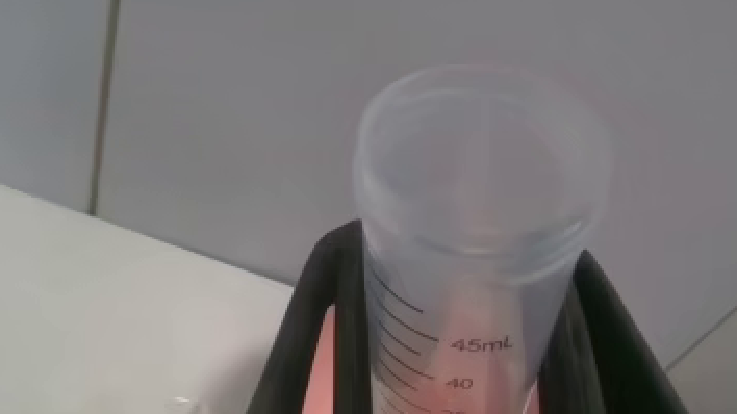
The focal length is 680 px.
Prompt: Between the tube at 473,315 and point 219,400, which is further from where the shot was taken?
Response: point 219,400

Prompt: What distance is point 436,19 from the camera at in mm? Roughly is fine. Leave out the unit.
Response: 334

Prompt: Which is farther away in this picture, point 429,296 or point 488,26?
Response: point 488,26

Prompt: Between the tube at 473,315 and point 429,296, what's the distance in mm? Roughly is fine. Leave out the unit.
Response: 7

Prompt: Tell me how far into the scene point 9,84 sits, measured from the camera. I need it in mm. Roughly is fine. Leave out the unit.
Response: 379

